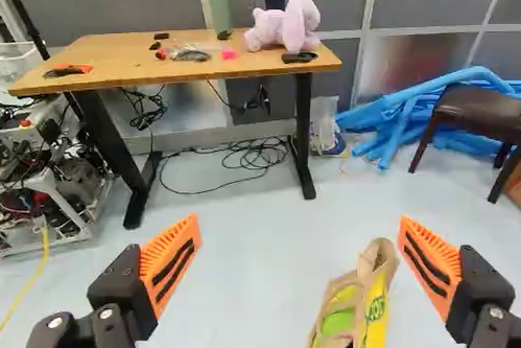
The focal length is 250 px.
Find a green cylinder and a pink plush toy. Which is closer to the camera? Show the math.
Green cylinder: pixel (221, 10), depth ~ 99.9 cm
Pink plush toy: pixel (299, 23), depth ~ 83.6 cm
Comparison: 83.6 < 99.9
Answer: pink plush toy
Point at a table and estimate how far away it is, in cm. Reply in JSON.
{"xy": [113, 65], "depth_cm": 80.2}
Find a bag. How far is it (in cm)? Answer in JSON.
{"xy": [372, 310], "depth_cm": 71.3}
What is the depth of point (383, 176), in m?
1.46
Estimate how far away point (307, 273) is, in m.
1.02
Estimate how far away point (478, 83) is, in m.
1.53
